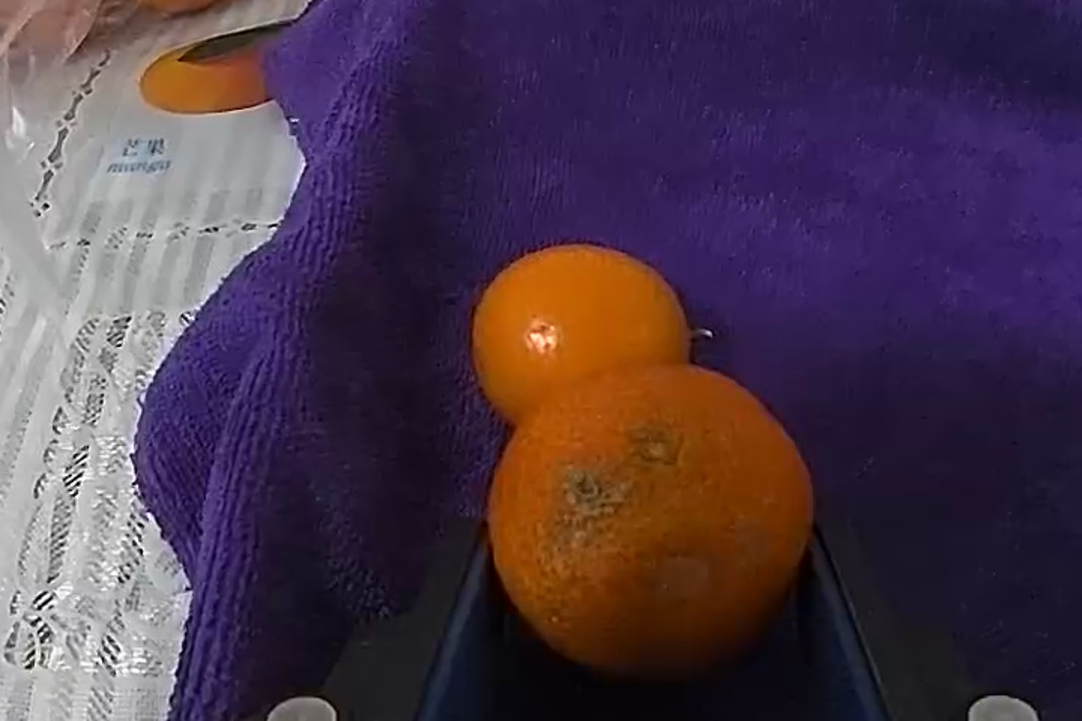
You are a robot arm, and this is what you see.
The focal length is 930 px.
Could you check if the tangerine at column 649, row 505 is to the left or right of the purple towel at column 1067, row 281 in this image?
left
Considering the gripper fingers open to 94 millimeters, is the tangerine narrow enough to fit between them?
yes
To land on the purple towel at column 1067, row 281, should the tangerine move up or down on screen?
up
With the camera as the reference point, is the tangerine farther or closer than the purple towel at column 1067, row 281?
closer
